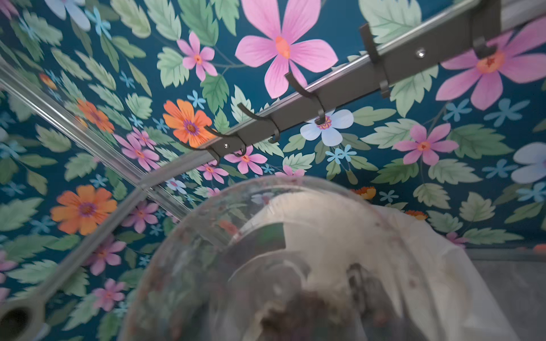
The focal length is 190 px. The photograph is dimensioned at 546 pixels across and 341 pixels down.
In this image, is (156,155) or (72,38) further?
(156,155)

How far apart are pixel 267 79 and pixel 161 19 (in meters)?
0.169

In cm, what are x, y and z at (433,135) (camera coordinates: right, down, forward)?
(21.1, -4.0, 26.7)

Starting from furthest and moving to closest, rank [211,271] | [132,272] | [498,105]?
[132,272] → [498,105] → [211,271]

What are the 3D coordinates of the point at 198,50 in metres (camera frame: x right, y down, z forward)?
(-0.123, -0.160, 0.282)

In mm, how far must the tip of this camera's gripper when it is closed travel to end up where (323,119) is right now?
191

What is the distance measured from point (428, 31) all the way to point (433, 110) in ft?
0.366

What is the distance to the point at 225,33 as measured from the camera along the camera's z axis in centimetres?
25.6

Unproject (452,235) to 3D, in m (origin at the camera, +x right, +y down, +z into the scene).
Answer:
(0.333, 0.127, 0.374)

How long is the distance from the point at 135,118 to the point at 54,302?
1.467 ft

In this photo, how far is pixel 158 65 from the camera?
322 mm

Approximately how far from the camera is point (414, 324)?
0.146m

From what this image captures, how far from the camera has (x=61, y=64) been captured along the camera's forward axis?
38.9 centimetres

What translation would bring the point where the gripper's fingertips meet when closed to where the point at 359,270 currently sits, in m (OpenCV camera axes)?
(0.055, 0.018, 0.041)

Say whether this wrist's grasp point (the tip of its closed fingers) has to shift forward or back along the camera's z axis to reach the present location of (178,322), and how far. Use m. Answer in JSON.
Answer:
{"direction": "back", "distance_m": 0.034}

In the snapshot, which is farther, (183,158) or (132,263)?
(132,263)

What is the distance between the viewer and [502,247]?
1.142 feet

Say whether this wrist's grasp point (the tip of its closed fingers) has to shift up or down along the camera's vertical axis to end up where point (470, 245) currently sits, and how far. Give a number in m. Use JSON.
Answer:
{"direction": "down", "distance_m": 0.095}

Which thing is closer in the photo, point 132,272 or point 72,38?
point 72,38

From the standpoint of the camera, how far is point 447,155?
27.9 centimetres

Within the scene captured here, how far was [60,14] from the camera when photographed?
31.5 cm

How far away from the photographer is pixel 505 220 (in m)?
0.317

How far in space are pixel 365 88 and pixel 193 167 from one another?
38.4cm

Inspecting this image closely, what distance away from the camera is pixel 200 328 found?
8.0cm

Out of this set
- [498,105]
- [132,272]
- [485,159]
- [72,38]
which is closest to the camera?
[498,105]

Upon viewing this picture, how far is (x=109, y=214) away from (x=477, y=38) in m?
0.800

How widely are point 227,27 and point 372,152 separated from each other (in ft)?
0.893
